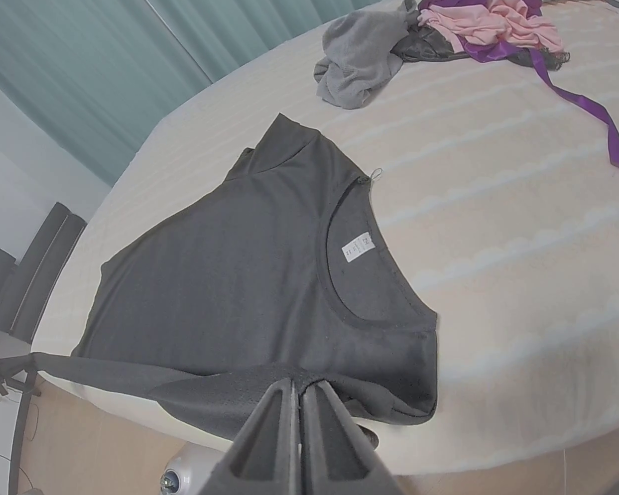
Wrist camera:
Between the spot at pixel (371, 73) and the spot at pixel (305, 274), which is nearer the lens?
the spot at pixel (305, 274)

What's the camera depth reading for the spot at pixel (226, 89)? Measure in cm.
99.9 cm

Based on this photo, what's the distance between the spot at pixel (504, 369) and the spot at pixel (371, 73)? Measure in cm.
44.5 cm

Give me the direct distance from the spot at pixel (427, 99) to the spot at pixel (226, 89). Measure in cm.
97.6 cm

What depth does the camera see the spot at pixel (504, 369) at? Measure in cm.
14.9 cm

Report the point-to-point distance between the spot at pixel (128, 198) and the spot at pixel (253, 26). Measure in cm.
127.4 cm

